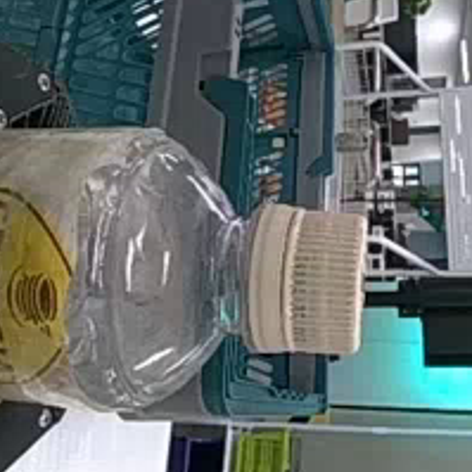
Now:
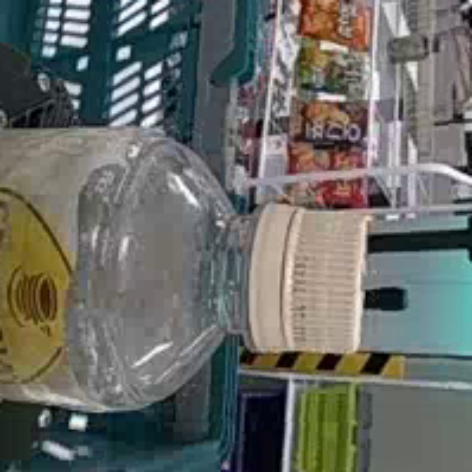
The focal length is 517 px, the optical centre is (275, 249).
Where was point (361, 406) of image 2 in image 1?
[293, 451]
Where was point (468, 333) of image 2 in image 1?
[384, 385]
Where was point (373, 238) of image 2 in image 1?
hidden
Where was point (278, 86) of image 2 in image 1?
hidden
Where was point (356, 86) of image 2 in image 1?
hidden
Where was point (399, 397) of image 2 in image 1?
[323, 444]
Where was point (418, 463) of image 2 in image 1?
out of view
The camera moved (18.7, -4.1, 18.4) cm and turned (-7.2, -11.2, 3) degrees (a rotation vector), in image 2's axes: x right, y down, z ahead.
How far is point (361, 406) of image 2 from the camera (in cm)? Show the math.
Match in image 1: (293, 451)
Lens distortion: small
With the camera's turn undone = (293, 451) rotated by (7.2, 11.2, -3) degrees = (402, 380)
Parallax in x = 402 - 361 = 41 px
Pixels from centre = 402 - 275 = 127 px
Depth = (focal length × move right - pixels from centre × move ahead) / parallax = (517 × 18.7 - 127 × 18.4) / 41 = (9667.9 - 2336.8) / 41 = 7331.1 / 41 = 178.8 cm
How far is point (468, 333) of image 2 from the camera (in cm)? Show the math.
Match in image 1: (384, 385)
Lens distortion: small
With the camera's turn undone = (384, 385) rotated by (7.2, 11.2, -3) degrees = (497, 315)
Parallax in x = 497 - 468 = 29 px
Pixels from centre = 497 - 275 = 222 px
Depth = (focal length × move right - pixels from centre × move ahead) / parallax = (517 × 18.7 - 222 × 18.4) / 29 = (9667.9 - 4084.8) / 29 = 5583.1 / 29 = 192.5 cm
